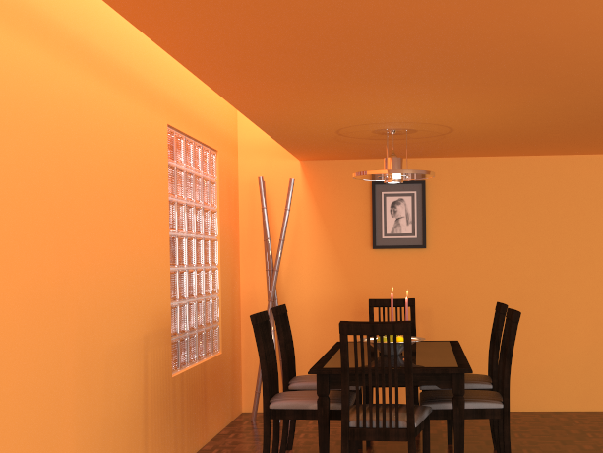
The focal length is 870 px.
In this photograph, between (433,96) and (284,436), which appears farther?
(284,436)

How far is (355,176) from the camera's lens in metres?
4.55

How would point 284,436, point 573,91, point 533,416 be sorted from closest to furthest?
1. point 573,91
2. point 284,436
3. point 533,416

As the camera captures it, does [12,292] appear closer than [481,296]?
Yes

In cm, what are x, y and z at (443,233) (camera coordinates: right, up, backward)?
(95, -5, -583)

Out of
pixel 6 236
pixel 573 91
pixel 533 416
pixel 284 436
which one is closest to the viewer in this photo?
pixel 6 236

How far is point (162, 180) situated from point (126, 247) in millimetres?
633

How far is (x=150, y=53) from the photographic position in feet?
13.6

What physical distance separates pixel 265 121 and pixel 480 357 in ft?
8.01

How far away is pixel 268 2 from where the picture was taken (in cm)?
233

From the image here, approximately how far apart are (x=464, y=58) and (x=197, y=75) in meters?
0.97

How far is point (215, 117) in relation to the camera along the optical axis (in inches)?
213

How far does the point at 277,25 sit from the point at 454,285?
11.7 ft

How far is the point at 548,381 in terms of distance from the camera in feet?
18.7

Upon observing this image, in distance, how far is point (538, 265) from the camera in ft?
18.8

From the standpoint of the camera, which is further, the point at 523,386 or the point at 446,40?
the point at 523,386

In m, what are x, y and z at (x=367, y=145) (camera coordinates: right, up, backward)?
(0.39, 0.48, -5.20)

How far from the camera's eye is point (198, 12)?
7.96 feet

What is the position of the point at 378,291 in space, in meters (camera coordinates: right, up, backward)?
(0.52, -0.44, -5.87)

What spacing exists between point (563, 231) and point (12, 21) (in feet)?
13.1

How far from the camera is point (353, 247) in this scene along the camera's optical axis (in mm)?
5906

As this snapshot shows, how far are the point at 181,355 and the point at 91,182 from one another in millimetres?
1467

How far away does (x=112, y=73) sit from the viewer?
3626 millimetres
